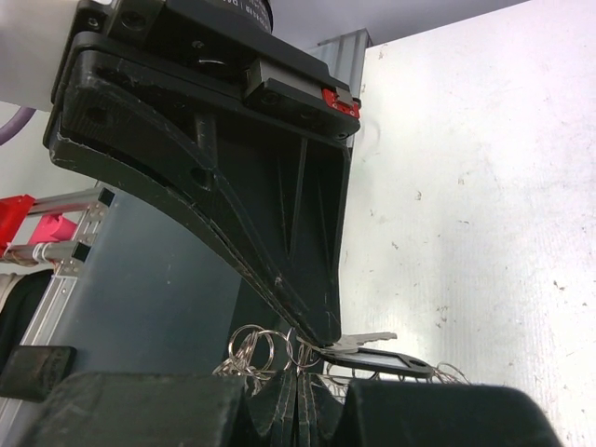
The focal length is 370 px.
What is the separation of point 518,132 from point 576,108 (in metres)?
0.059

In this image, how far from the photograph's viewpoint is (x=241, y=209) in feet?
0.388

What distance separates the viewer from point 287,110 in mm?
126

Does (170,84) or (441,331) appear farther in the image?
(441,331)

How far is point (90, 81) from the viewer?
9.0 cm

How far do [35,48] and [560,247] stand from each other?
393 millimetres

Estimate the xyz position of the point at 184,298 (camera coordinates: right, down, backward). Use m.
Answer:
(-0.156, 0.107, -0.514)

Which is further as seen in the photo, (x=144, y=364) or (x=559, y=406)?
(x=144, y=364)

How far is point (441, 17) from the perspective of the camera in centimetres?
58.8

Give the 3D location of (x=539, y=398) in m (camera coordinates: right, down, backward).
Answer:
(0.193, 0.139, -0.286)

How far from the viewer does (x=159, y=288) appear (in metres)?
0.546

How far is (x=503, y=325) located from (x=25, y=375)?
677 millimetres

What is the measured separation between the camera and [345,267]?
16.63 inches

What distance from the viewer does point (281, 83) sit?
0.393 ft

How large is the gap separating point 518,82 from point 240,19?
437 millimetres

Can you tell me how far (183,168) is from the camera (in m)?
0.110

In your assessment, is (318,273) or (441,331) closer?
(318,273)

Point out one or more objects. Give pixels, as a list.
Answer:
- small rings (253, 349)
- silver key (351, 342)
